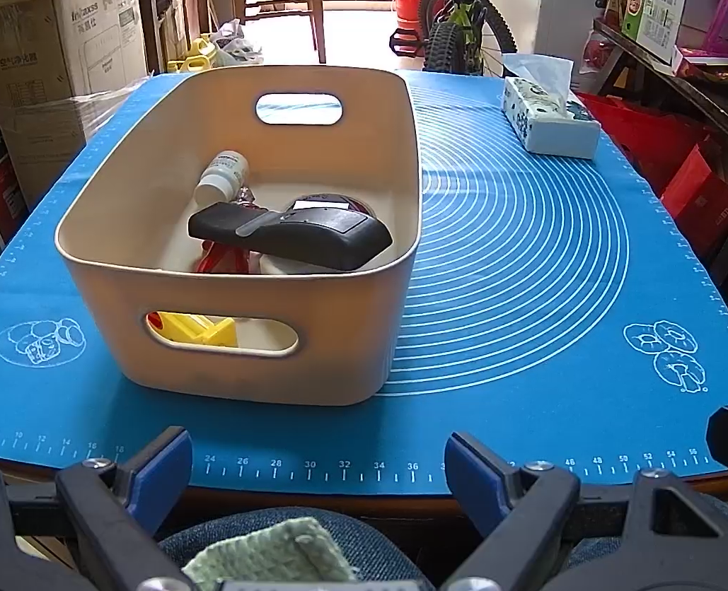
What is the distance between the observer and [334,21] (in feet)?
9.150

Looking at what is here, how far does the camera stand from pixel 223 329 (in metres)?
0.313

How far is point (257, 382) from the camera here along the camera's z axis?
0.299 meters

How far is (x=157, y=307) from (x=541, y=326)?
0.276 m

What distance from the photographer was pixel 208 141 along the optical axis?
1.583ft

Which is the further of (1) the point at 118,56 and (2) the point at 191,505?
(1) the point at 118,56

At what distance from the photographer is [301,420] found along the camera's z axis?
0.318 m

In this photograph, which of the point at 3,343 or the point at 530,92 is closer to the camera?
the point at 3,343

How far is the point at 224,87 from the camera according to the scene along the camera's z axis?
1.520ft

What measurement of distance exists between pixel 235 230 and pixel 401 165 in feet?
0.510

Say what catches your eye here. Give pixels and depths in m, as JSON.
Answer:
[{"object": "beige plastic bin", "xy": [250, 360], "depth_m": 0.284}]

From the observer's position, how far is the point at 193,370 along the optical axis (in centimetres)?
29.6

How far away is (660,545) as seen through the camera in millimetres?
63

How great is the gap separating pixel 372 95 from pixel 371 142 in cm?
4.7

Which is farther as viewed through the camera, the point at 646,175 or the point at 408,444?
the point at 646,175

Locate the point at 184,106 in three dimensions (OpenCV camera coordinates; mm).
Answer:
(-160, -173, 436)

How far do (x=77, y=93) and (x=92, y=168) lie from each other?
0.599m

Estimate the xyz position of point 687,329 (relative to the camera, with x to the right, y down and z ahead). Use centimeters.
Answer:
(27.8, 2.6, 39.1)
